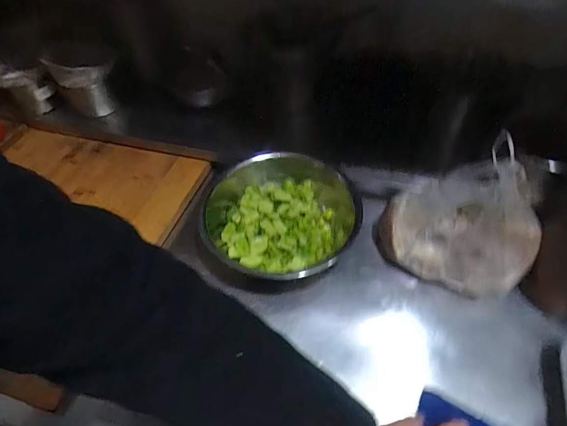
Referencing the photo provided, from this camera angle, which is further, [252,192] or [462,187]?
[252,192]

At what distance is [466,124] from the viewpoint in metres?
0.776

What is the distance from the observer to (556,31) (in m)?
0.625

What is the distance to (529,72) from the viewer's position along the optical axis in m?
0.672

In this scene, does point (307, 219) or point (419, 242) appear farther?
point (307, 219)

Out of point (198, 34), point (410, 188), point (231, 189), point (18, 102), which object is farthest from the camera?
point (18, 102)

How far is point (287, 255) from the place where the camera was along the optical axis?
0.605m

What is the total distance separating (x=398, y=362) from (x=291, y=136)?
57.4 cm

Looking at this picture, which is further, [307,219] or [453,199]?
[307,219]

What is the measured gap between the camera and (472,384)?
1.692 ft

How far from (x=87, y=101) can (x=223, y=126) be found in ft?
0.999

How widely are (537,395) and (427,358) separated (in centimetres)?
14.5

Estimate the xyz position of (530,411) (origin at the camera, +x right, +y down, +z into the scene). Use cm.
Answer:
(32.6, 26.2, 49.3)

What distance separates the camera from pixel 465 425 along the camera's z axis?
44.2 cm

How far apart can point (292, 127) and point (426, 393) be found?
1.988 ft

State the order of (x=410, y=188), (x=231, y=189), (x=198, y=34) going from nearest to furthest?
(x=198, y=34), (x=410, y=188), (x=231, y=189)

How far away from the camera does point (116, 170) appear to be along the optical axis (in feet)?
2.584

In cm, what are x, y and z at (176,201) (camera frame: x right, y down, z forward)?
(-21.8, -2.3, 76.1)

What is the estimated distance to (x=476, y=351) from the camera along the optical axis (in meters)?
0.536

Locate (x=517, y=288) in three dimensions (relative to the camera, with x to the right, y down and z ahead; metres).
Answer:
(0.347, 0.111, 0.556)

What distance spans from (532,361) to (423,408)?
18.8 centimetres

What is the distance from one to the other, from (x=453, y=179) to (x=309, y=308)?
0.934ft

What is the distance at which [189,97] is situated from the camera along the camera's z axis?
2.806ft
